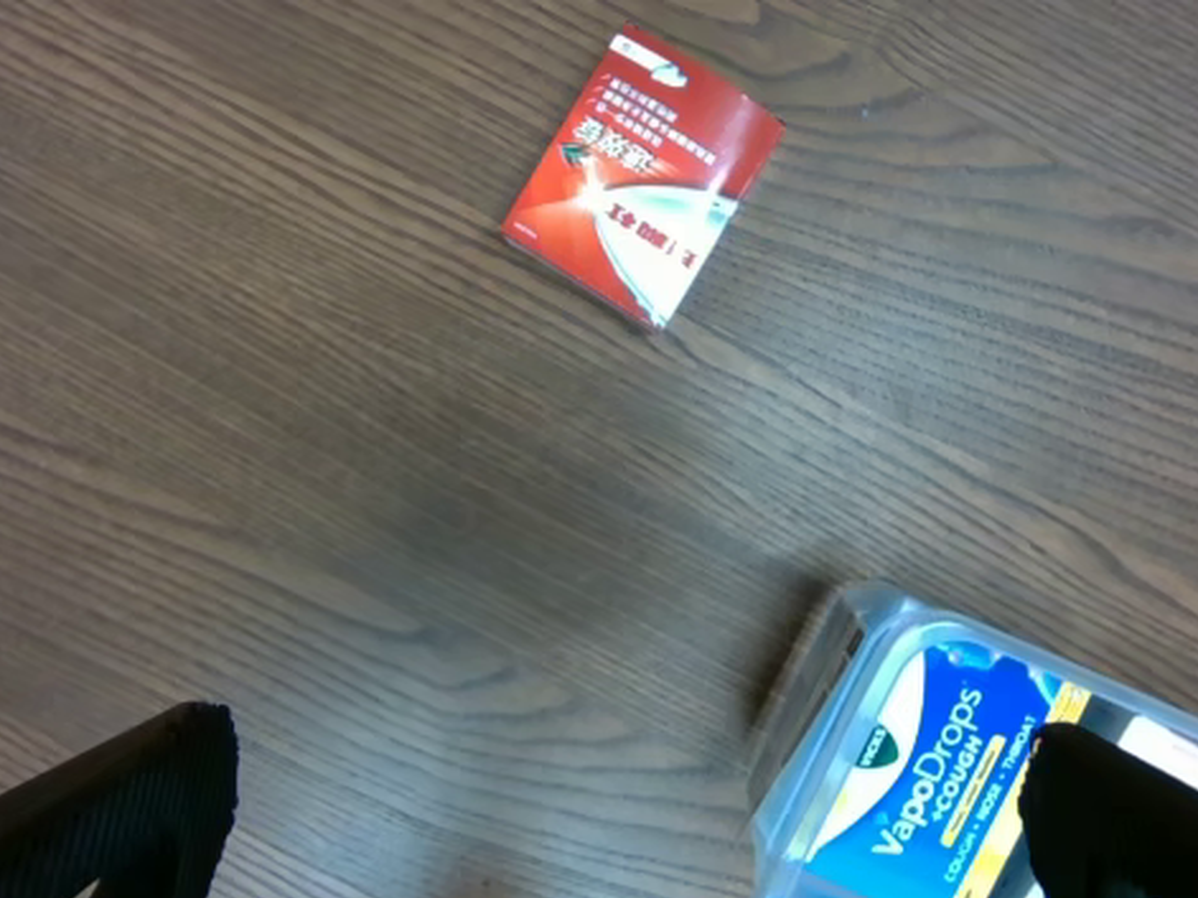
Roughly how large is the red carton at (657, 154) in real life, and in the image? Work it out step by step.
Actual span ≈ 8.6 cm
Opposite edges: (581, 281), (708, 70)
Span in the image = √((708 - 581)² + (281 - 70)²) = 246 px
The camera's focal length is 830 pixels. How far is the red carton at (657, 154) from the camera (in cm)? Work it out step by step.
Distance from the camera = focal length · actual span / span in the image = 830 · 8.6 / 246 = 29.0 cm
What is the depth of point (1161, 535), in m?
0.339
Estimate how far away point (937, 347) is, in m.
0.333
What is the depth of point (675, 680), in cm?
34.6
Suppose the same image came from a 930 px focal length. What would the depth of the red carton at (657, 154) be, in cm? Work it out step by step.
Distance from the camera = focal length · actual span / span in the image = 930 · 8.6 / 246 = 32.5 cm
